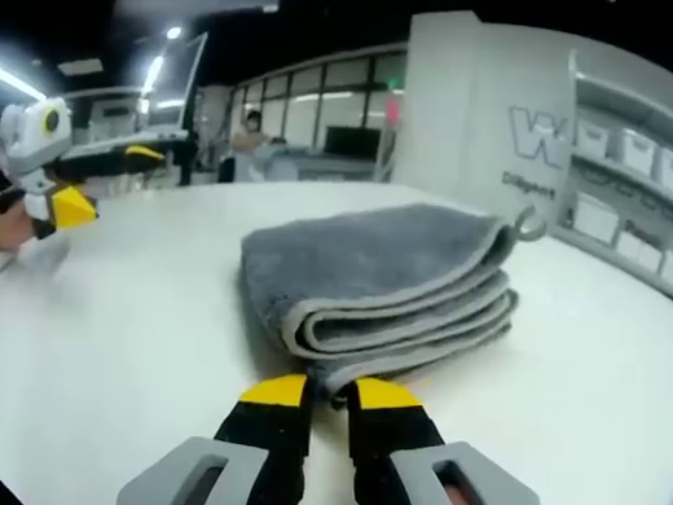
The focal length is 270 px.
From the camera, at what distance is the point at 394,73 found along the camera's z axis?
3038 millimetres

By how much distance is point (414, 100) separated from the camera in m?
2.37

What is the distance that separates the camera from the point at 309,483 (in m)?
0.09

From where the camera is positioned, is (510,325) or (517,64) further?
(517,64)

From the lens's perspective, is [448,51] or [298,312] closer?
[298,312]

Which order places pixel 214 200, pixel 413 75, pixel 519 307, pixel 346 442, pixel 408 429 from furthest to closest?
1. pixel 413 75
2. pixel 214 200
3. pixel 519 307
4. pixel 346 442
5. pixel 408 429

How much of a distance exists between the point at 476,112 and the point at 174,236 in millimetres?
2677

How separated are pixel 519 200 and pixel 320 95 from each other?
3.36 m

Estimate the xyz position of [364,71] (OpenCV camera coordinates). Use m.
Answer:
(0.430, -2.584, 3.317)

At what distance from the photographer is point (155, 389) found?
11.0 centimetres

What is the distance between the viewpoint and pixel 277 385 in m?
0.11

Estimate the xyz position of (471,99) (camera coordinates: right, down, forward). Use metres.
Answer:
(1.293, -1.433, 2.070)

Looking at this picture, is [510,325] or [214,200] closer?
[510,325]

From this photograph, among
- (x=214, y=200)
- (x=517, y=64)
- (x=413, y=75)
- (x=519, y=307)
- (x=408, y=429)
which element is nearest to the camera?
(x=408, y=429)

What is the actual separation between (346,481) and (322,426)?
3.3 cm

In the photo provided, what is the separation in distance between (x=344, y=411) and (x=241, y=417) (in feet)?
0.21

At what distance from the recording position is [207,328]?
0.550 ft

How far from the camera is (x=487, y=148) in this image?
2.12 meters

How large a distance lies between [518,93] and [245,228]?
267.0 centimetres

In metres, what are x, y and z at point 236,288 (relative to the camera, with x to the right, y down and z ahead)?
(-0.085, 0.031, 0.222)

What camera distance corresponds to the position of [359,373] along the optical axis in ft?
0.39

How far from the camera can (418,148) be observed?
251.2 centimetres

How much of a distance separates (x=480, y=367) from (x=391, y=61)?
3934mm
